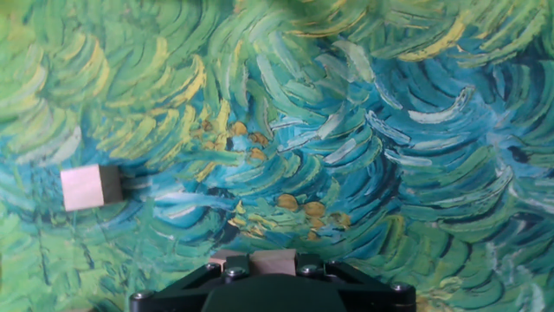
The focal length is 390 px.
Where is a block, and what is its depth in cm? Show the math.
Pixel: (91, 182)
Endpoints: (88, 165), (94, 206)
Size in pixels = √((94 − 88)² + (206 − 165)²) = 41 px
Actual size ≈ 3.0 cm
Depth = focal length × actual size ÷ size in pixels = 390 × 3.0 ÷ 41 = 28.5 cm
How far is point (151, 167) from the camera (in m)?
0.31
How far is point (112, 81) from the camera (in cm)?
31.2
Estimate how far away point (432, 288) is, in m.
0.28
